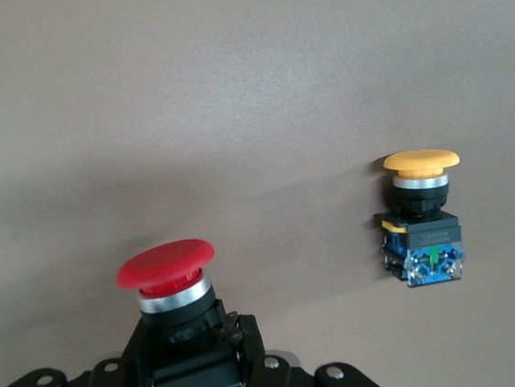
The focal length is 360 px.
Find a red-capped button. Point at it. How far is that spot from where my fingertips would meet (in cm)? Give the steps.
Where the fingertips would meet: at (197, 334), depth ≈ 16.4 cm
Red-capped button: at (162, 271), depth ≈ 13.3 cm
Ahead = object depth − fingertip depth = 13.3 − 16.4 = -3.1 cm
Right of the fingertips ≈ -1.1 cm
Down from the fingertips ≈ -3.5 cm
Total distance = √(ahead² + right² + down²) = √((-3.1)² + (-1.1)² + (-3.5)²) = 4.8 cm
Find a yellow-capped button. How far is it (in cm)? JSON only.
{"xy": [425, 163], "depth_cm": 19.3}
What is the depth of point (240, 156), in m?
0.21
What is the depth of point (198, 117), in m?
0.21
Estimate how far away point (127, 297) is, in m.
0.22
